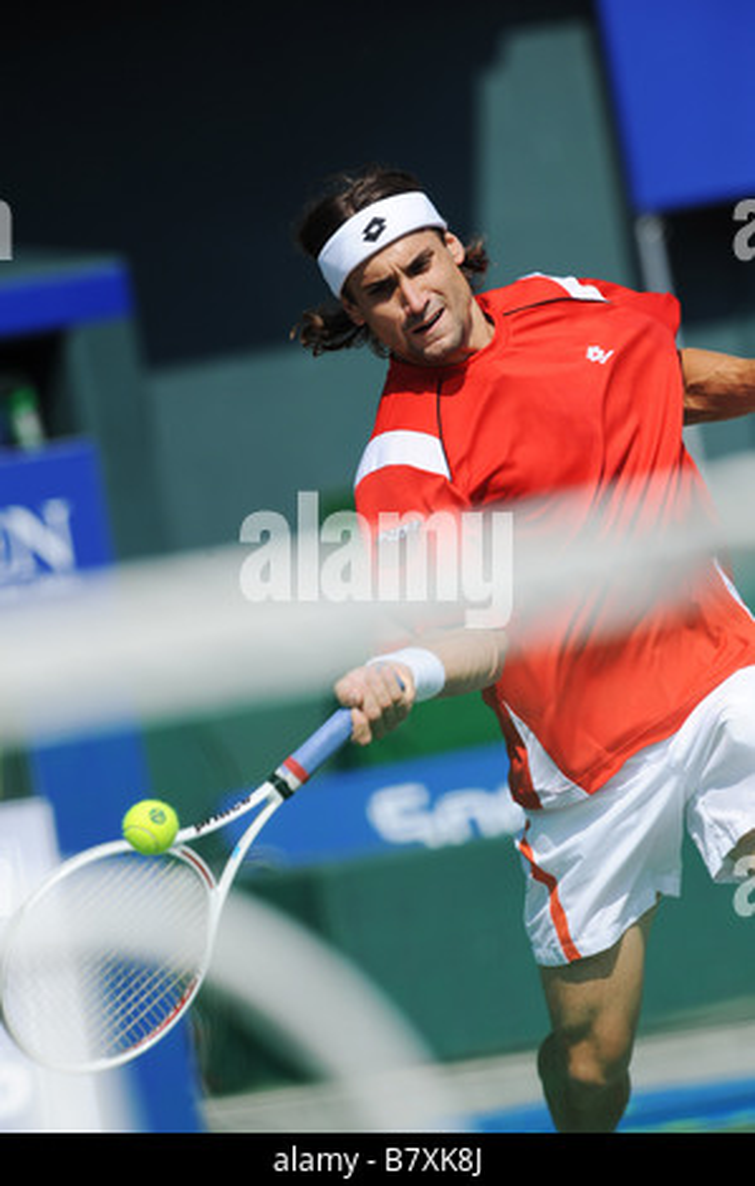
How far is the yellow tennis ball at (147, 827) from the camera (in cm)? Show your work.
Edge pixels: (121, 827), (179, 827)
Real size ~ 8.6 cm
Size in pixels = 179 - 121 = 58 px
Focal length ~ 4210 px
Depth = focal length * real size / size in pixels = 4210 * 8.6 / 58 = 624.2 cm
